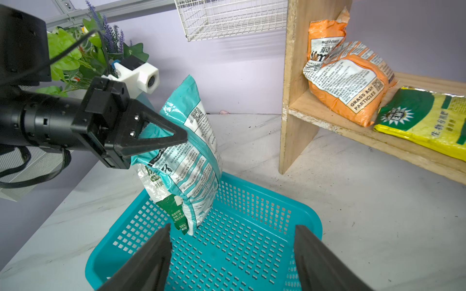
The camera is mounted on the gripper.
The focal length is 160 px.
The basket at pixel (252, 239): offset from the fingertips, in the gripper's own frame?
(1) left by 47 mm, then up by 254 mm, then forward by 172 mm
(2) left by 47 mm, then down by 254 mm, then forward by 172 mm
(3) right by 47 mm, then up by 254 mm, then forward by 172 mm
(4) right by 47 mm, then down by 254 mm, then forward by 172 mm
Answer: 4
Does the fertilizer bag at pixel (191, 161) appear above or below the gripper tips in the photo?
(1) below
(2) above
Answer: 2
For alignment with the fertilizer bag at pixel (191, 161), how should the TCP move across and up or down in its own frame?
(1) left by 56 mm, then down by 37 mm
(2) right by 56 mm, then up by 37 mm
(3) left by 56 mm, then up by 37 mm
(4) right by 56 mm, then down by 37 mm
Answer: 1
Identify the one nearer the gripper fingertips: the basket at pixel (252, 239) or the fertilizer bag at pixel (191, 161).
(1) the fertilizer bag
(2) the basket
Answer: 1
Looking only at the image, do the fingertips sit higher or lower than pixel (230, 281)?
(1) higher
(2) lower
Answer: 1
